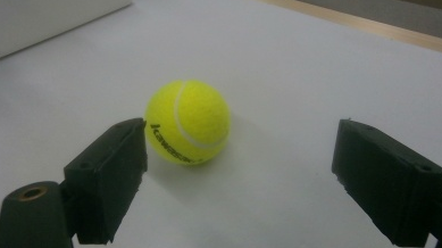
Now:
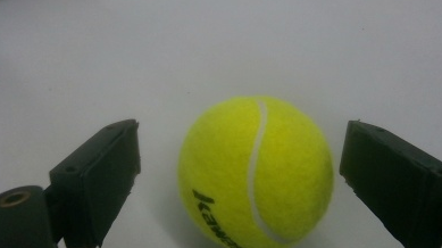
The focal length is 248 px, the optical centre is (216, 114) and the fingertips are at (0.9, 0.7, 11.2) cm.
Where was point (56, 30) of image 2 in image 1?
[64, 66]
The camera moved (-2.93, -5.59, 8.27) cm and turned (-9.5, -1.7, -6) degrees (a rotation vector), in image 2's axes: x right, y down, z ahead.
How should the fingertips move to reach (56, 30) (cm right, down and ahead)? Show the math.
In image 1: (64, 66)
Lens distortion: small
With the camera's turn undone = (64, 66) rotated by (9.5, 1.7, 6) degrees = (74, 7)
Shift in y = 7 − 30 = -23 px
Pixels from centre = 7 − 114 = -107 px
Depth = (focal length × move down − pixels from centre × move ahead) / shift = (248 × (-5.59) − (-107) × 8.27) / (-23) = (-1386.32 − (-884.89)) / (-23) = -501.43 / (-23) = 21.8 cm
Right of the camera ≈ -14.3 cm
Down from the camera ≈ -7.5 cm
Offset = (right, down, depth) − fingertips = (-14.3, -7.5, 21.8) − (0.9, 0.7, 11.2) = (-15.2, -8.2, 10.6) cm
Would the fingertips close on that exact spot? no
